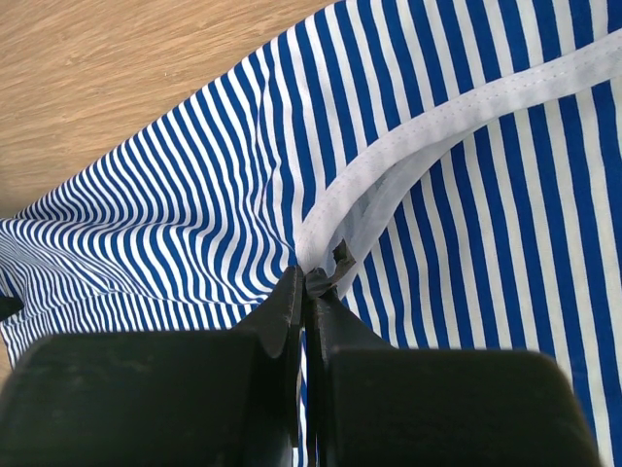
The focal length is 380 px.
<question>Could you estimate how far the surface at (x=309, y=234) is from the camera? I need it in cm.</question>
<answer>14.7 centimetres</answer>
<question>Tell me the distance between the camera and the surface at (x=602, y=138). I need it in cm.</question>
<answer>12.6 centimetres</answer>
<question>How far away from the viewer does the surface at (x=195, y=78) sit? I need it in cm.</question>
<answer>20.6 centimetres</answer>
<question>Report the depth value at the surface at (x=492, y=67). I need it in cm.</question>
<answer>13.4 centimetres</answer>
